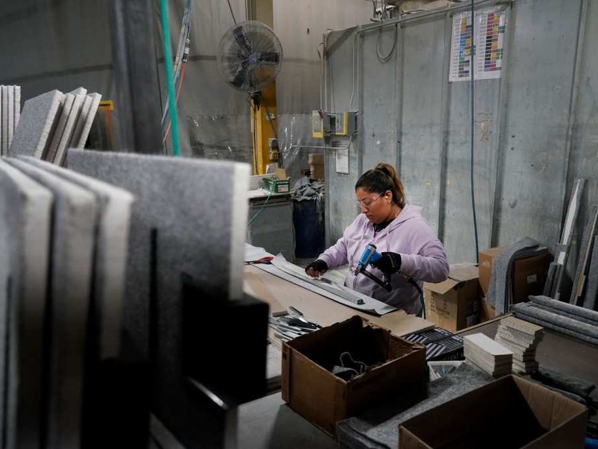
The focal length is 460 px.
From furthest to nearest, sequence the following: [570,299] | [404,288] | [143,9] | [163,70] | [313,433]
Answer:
1. [163,70]
2. [570,299]
3. [404,288]
4. [313,433]
5. [143,9]

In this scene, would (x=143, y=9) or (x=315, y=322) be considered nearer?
(x=143, y=9)

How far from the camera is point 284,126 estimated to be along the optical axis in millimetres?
5377

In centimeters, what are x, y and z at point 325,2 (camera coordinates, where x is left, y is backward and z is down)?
(-32, -557, -269)

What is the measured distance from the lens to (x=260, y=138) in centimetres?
502

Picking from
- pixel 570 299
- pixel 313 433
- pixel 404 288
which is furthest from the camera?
pixel 570 299

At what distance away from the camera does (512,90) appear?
119 inches

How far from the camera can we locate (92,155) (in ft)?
1.84

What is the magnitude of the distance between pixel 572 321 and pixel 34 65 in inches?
175

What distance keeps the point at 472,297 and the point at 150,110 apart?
290cm

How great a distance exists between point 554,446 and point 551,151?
2.33 metres

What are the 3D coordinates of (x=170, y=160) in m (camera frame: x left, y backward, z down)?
(0.12, -0.41, -0.06)

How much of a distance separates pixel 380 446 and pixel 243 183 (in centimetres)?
89

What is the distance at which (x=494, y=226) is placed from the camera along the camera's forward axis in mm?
3276

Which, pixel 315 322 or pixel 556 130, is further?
pixel 556 130

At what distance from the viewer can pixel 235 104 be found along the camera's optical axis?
5148 millimetres

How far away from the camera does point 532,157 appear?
118 inches

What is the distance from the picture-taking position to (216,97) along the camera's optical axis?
5023 millimetres

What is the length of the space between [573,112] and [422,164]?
1.20 m

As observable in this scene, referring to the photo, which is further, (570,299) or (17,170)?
(570,299)

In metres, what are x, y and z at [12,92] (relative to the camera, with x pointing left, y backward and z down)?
(1.03, -1.62, -0.47)

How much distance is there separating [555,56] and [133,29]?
292cm

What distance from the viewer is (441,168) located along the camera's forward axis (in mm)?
3587
